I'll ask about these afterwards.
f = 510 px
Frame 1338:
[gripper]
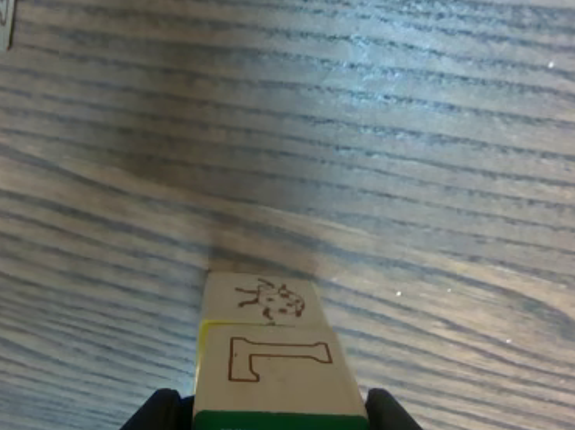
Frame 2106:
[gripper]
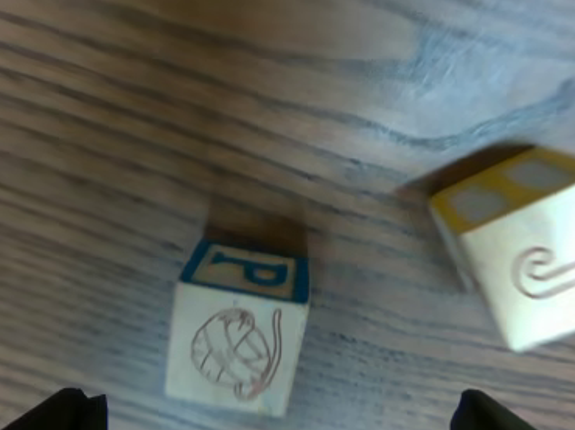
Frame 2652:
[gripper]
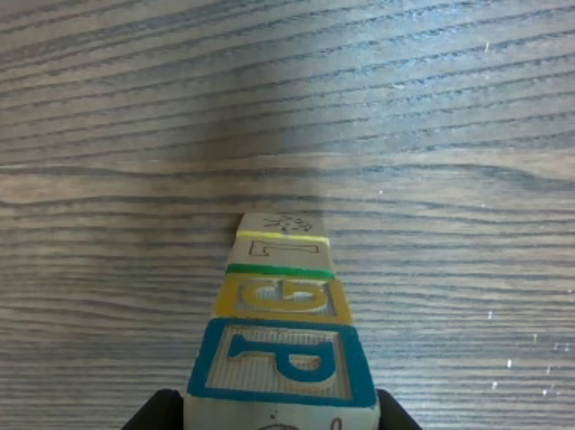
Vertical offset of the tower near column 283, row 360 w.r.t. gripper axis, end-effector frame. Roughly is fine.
Up: 14 mm
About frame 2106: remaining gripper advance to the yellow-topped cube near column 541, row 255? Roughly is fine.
17 mm
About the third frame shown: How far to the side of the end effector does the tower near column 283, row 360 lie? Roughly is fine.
Right: 5 mm
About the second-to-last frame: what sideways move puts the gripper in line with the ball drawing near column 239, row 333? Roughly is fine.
Left: 4 mm
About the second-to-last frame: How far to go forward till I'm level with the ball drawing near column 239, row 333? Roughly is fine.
20 mm
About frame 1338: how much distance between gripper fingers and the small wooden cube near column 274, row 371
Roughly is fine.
10 mm
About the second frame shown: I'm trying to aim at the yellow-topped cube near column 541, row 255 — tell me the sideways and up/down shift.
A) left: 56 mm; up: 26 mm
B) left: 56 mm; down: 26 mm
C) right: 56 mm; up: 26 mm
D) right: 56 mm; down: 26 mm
C
